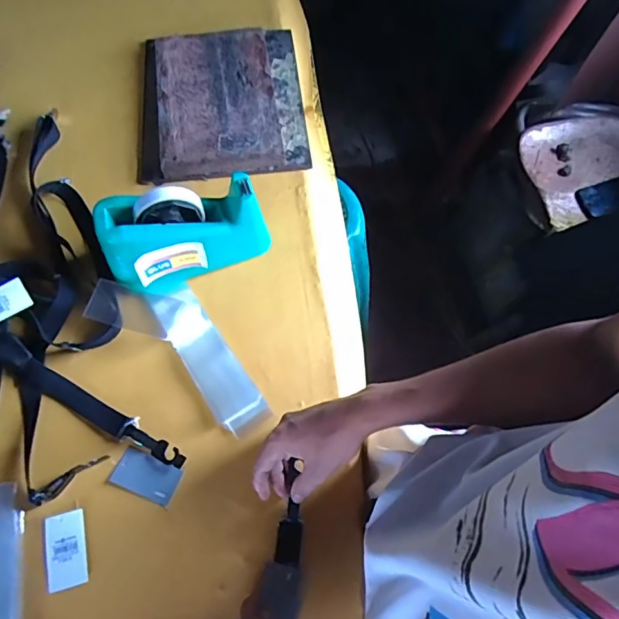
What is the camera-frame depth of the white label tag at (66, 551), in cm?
50.5
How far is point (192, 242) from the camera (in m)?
0.563
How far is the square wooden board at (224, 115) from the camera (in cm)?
75.6
